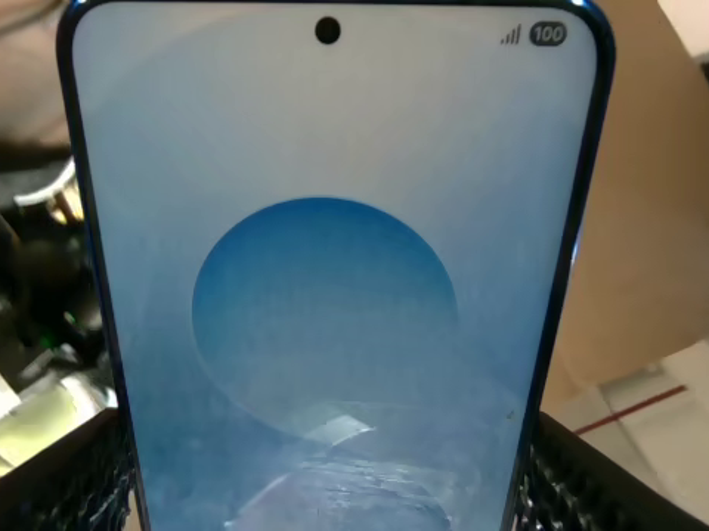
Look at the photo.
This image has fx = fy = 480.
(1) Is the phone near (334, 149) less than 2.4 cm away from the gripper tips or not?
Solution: No
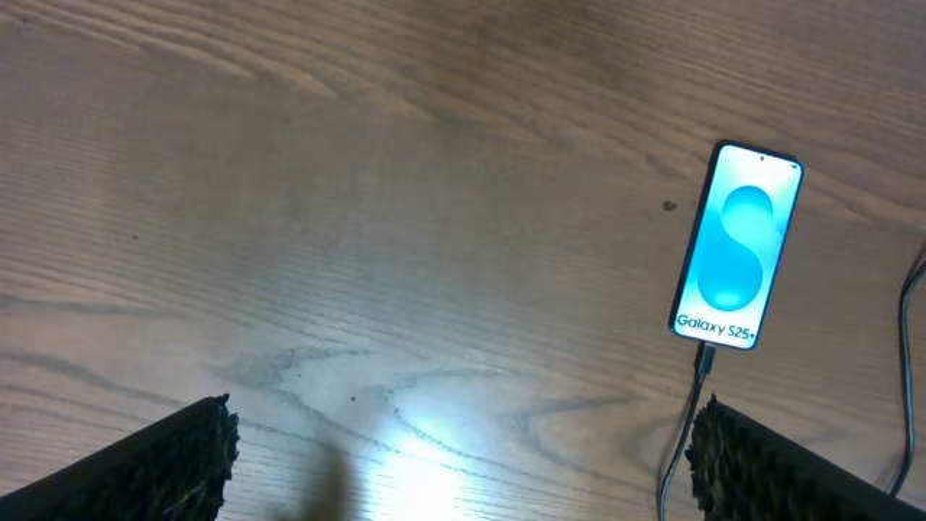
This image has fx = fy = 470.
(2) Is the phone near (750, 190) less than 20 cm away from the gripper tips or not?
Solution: No
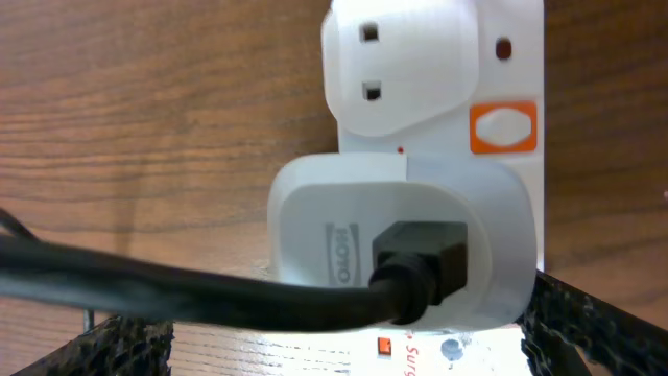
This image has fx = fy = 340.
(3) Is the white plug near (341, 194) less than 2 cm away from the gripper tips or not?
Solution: No
